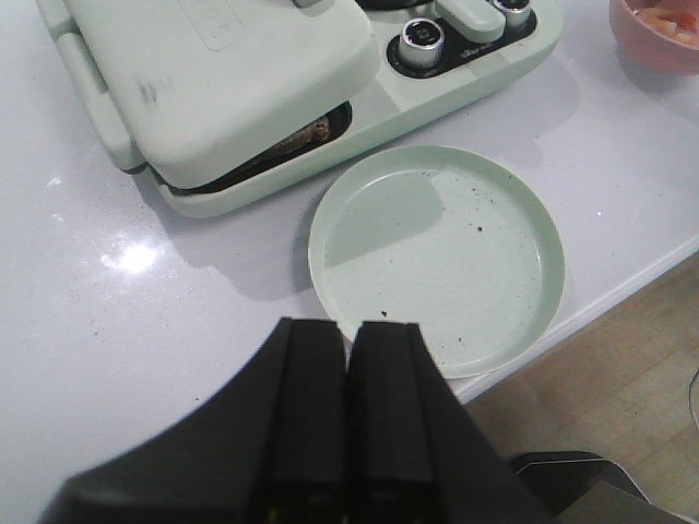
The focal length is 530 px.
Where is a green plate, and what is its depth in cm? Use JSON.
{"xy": [437, 257], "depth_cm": 40.1}
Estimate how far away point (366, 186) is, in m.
0.42
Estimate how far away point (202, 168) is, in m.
0.33
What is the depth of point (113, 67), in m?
0.35
